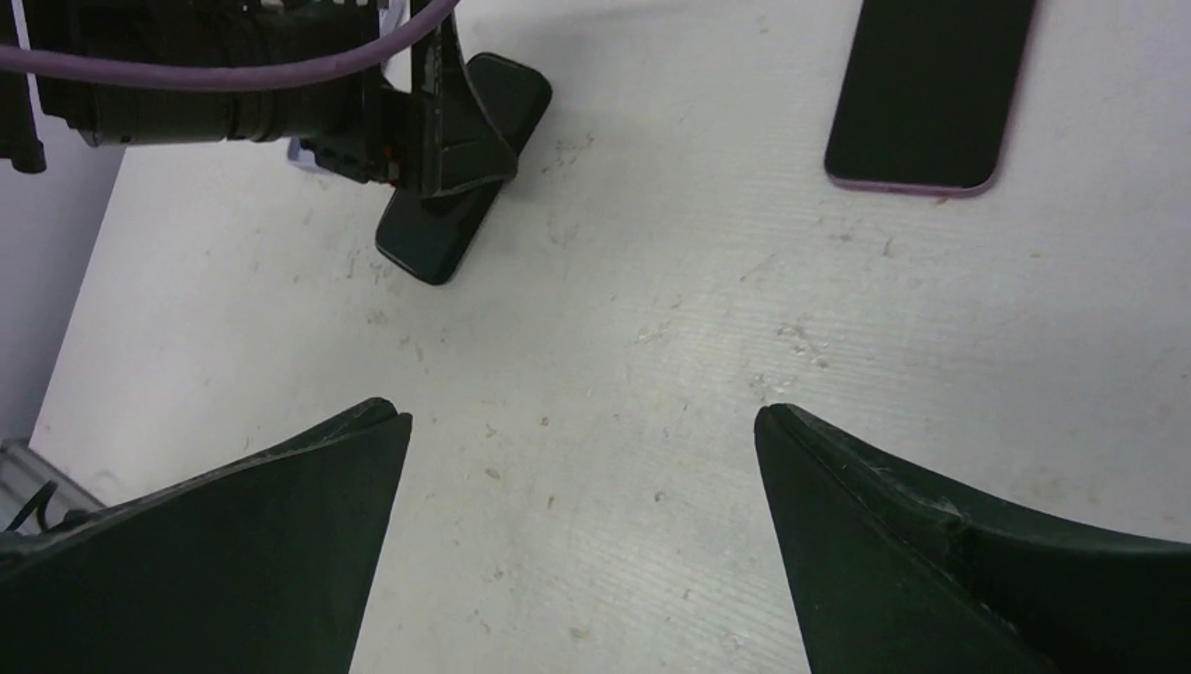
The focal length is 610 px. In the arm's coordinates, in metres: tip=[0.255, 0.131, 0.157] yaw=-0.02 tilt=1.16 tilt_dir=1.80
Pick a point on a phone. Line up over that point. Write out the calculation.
Phone: pixel (924, 108)
Where the gripper would land: (749, 441)
Gap right in the picture ≈ 0.088 m
Gap up in the picture ≈ 0.143 m
Picture right, in the arm's axes = (cos(yaw), sin(yaw)) = (cos(-0.02), sin(-0.02)) = (1.000, -0.020)
Picture up, in the arm's axes = (-sin(yaw), cos(yaw)) = (0.020, 1.000)
Move = gap right × picture right + gap up × picture up = 0.088 × (1.000, -0.020) + 0.143 × (0.020, 1.000) = (0.091, 0.141) m
Target = tip + move = (0.255, 0.131) + (0.091, 0.141) = (0.346, 0.272) m
Distance to move = √(0.091² + 0.141²) = 0.168 m
Lined up to begin with (within 0.02 m)? 0.168 ≥ 0.02, so no
